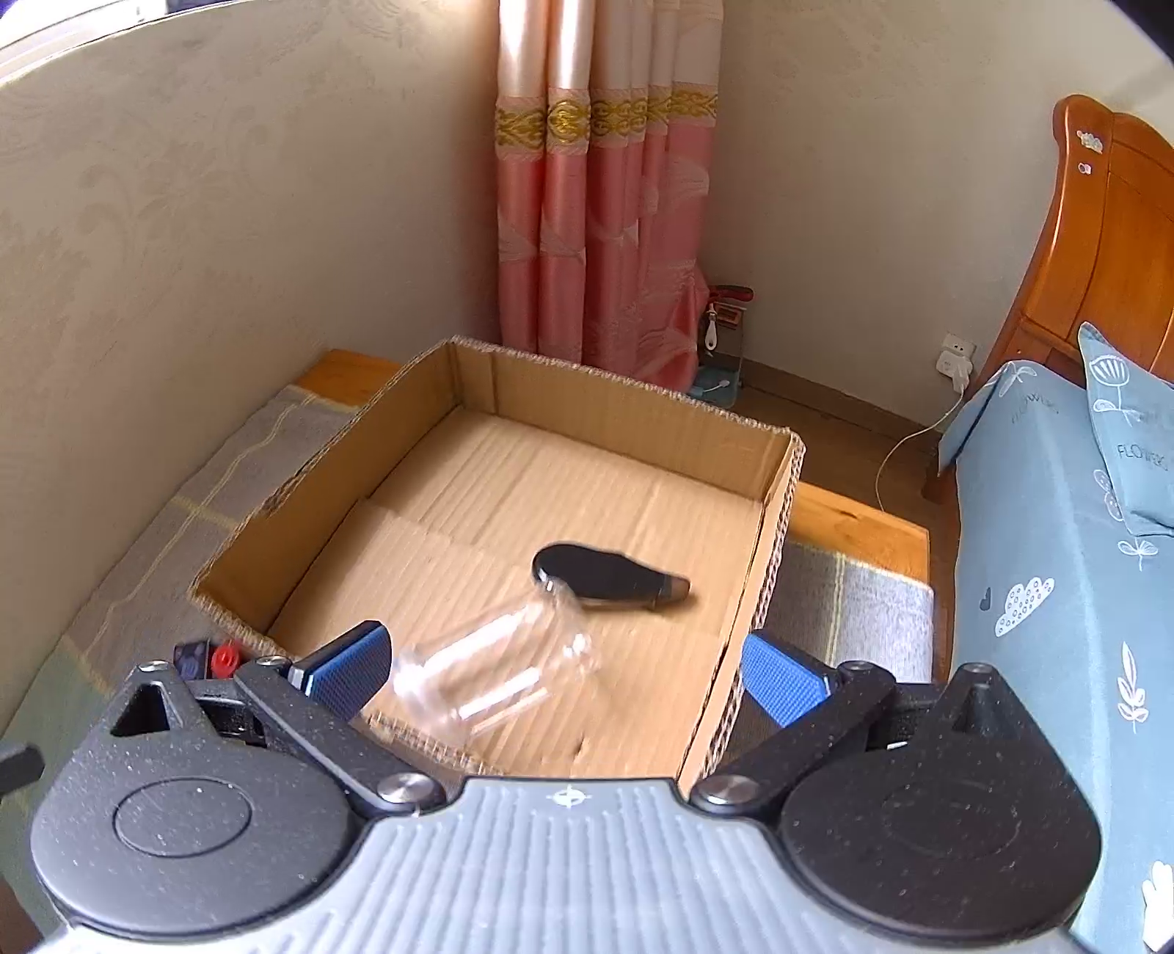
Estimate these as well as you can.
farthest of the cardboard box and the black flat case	the cardboard box
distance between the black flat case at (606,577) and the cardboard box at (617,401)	4.7 in
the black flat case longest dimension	3.4 in
